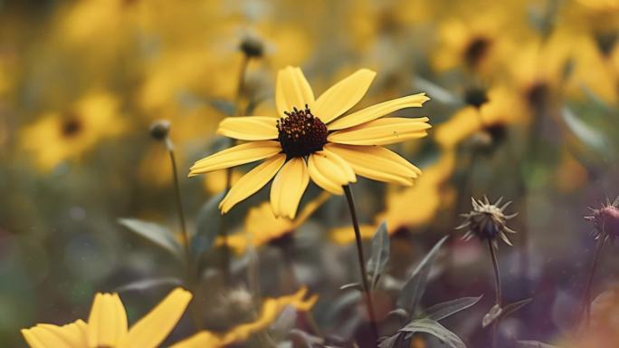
measured distance the flower stem located at [361, 263] to the surface at [536, 209] - 155 mm.
the flower stem located at [361, 263] camera depth - 321 mm.
the thin stalk located at [228, 169] distance from lens - 383 mm.
the green leaf located at [418, 280] camera range - 340 mm.
nearer of the surface at [486, 38] and the drooping petal located at [377, 111] - The drooping petal located at [377, 111].
the surface at [536, 209]/the spiky seed pod located at [487, 221] closer to camera - The spiky seed pod located at [487, 221].
direct distance the green leaf located at [418, 280]–the spiky seed pod located at [487, 221] - 33 mm.
